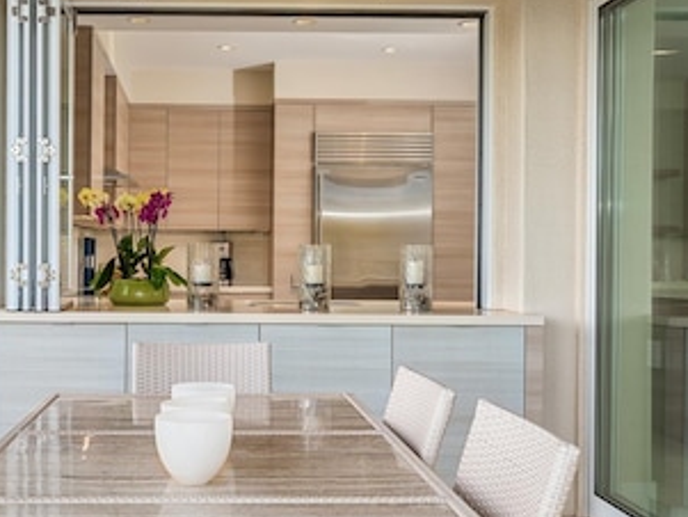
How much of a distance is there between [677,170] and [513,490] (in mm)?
2198

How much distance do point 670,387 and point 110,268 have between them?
7.81 feet

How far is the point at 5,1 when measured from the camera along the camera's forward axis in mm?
4100

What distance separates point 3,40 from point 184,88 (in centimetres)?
324

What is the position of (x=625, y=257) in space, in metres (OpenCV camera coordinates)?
(1.11, 0.00, 4.00)

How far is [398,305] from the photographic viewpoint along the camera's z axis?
4511 millimetres

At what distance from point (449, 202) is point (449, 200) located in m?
0.02

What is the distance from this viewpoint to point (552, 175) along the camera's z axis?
4333mm

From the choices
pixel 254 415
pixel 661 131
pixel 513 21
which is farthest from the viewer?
pixel 513 21

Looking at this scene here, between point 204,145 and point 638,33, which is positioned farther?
point 204,145

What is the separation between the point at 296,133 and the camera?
7.11m

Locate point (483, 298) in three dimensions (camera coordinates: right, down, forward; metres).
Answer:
(0.63, 0.18, 4.54)

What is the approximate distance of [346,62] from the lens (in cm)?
712

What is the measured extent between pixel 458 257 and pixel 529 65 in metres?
3.12

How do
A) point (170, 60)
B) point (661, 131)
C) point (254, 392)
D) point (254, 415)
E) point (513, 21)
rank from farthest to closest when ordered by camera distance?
point (170, 60), point (513, 21), point (661, 131), point (254, 392), point (254, 415)

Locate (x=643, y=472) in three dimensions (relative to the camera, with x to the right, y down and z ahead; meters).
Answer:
(1.14, 0.82, 3.85)

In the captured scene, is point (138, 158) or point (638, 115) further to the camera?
point (138, 158)

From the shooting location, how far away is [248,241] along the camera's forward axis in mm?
7594

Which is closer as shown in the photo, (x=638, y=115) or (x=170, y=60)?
(x=638, y=115)

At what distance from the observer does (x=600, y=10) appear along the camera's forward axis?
4207mm

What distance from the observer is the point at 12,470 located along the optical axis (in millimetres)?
1759

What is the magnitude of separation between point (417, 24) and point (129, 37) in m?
2.36

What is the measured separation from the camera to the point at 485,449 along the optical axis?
1.84m
